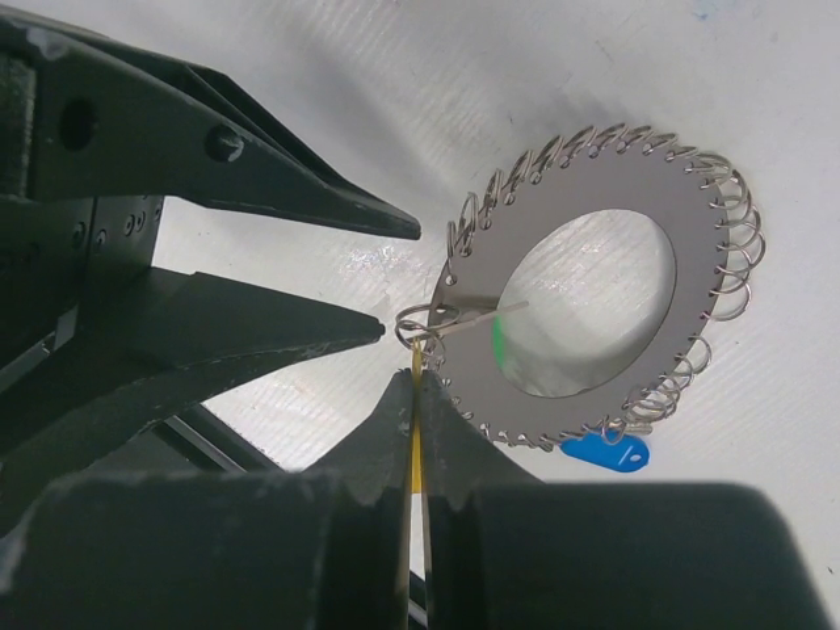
Which has the larger depth value, the blue key near (604, 453) or the yellow key near (416, 394)? I'd go with the blue key.
Could a parallel gripper set to 0.3 inches close around the blue key near (604, 453)? Answer yes or no. No.
What's the physical length of the blue key near (604, 453)? No need to be exact. It's about 2 inches long.
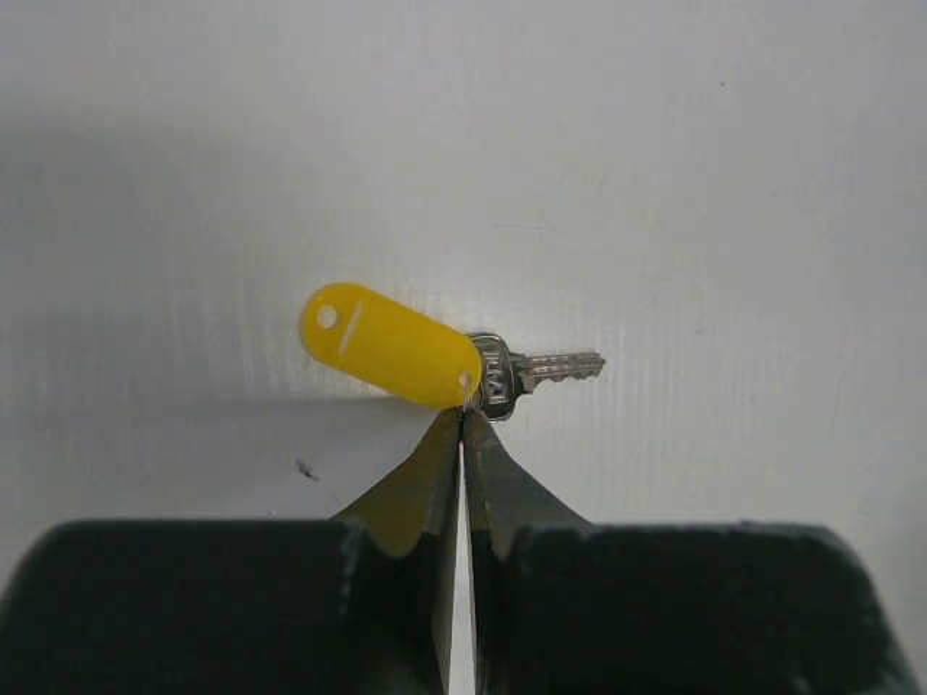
Could a parallel gripper set to 0.4 inches close around the yellow tag? Answer yes or no. No.
What's the physical length of the yellow tag? No need to be exact. It's about 2 inches long.
